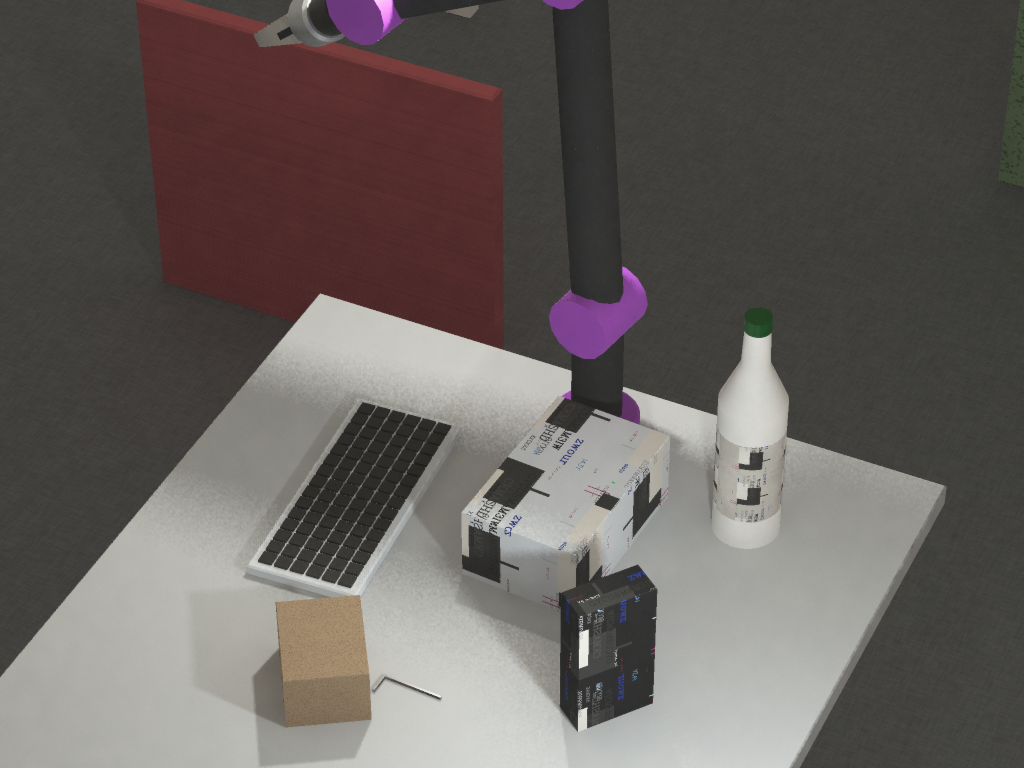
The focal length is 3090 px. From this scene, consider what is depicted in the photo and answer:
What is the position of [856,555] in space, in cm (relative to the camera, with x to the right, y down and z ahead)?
(37.9, 18.9, 339.8)

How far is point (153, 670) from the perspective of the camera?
128.69 inches

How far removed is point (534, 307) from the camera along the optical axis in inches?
201.93

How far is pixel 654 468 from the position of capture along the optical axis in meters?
3.40

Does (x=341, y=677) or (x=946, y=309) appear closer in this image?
(x=341, y=677)

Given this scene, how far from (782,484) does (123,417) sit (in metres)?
1.79

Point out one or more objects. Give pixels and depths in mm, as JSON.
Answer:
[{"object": "keyboard", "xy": [355, 500], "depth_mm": 3443}, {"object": "hex key", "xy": [405, 684], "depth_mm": 3247}]

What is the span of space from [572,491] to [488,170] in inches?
56.34

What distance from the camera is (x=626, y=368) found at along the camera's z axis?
5010 millimetres

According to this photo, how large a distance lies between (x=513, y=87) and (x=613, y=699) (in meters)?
2.56

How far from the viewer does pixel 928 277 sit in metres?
5.19

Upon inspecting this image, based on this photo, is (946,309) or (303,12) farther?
(946,309)

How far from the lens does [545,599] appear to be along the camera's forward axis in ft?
10.93

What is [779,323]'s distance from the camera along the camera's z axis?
5095 millimetres

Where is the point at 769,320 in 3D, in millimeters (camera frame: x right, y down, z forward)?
(269, -66, 3233)

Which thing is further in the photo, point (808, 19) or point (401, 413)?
point (808, 19)

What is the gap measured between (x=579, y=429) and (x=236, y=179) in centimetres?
166.5

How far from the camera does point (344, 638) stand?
3207 mm
